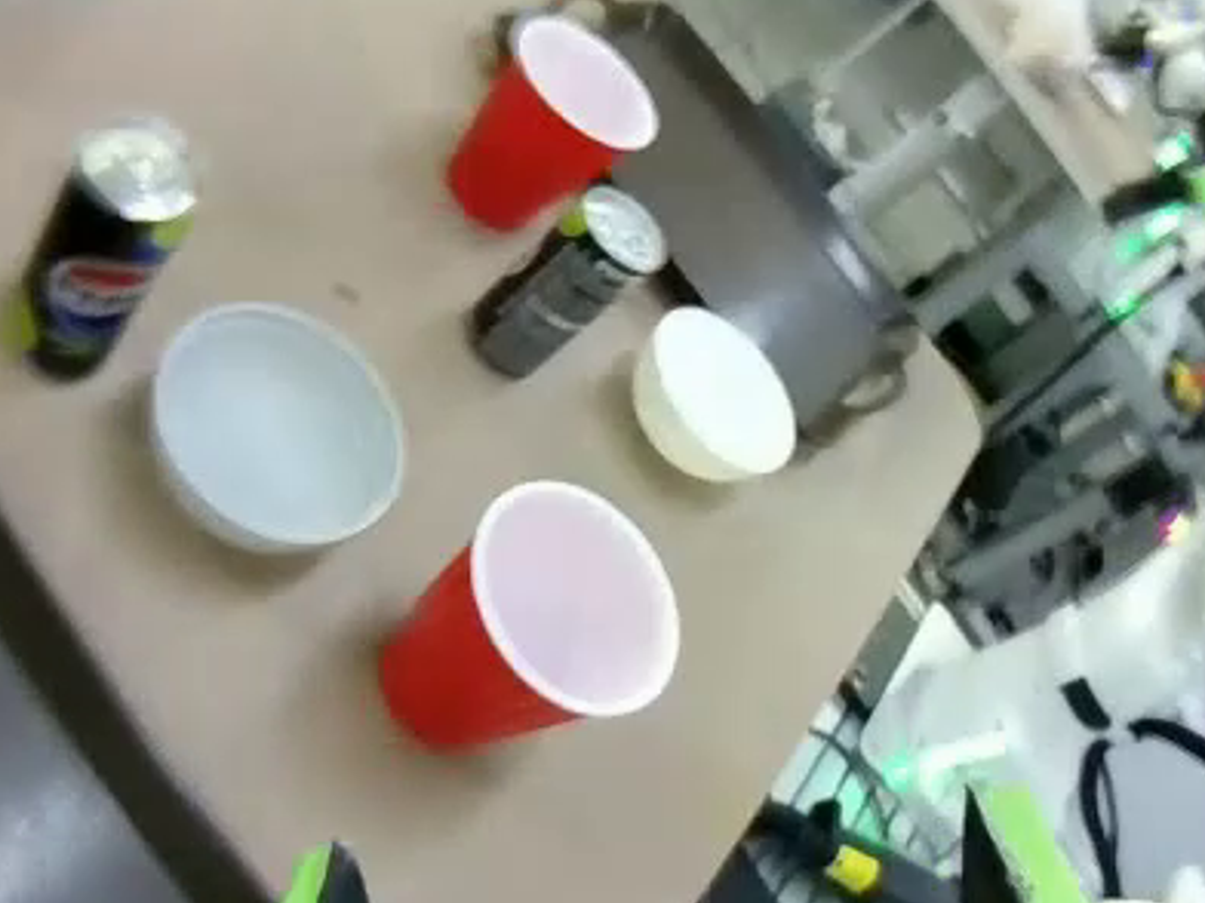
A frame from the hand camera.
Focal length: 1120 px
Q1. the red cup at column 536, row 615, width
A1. 8.9 cm

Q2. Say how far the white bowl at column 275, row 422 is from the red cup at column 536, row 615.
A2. 15.0 cm

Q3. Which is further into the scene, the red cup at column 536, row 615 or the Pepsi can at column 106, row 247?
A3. The red cup

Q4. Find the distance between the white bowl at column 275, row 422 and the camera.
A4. 49.5 cm

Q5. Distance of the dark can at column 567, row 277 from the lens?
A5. 55.4 cm

